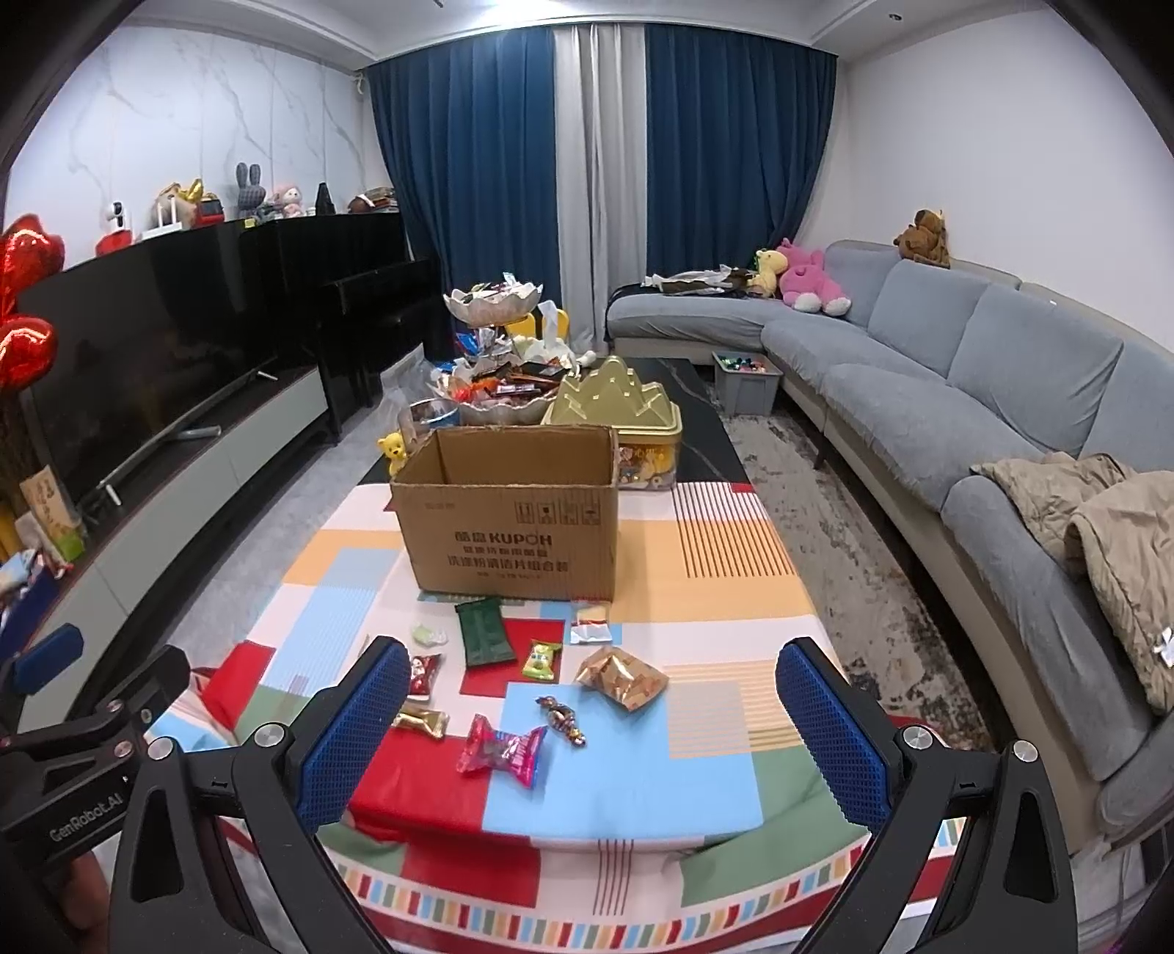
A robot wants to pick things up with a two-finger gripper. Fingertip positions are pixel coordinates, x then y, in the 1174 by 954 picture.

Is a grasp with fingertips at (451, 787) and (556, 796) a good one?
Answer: No

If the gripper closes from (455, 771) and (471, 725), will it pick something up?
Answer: No

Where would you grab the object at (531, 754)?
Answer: [[492, 790], [517, 727]]

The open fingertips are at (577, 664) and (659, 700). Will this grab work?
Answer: Yes

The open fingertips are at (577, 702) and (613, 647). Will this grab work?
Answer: Yes

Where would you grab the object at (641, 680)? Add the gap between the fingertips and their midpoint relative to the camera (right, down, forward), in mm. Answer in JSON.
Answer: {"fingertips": [[599, 718], [638, 652]], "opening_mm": 85, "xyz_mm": [25, 168, 403]}

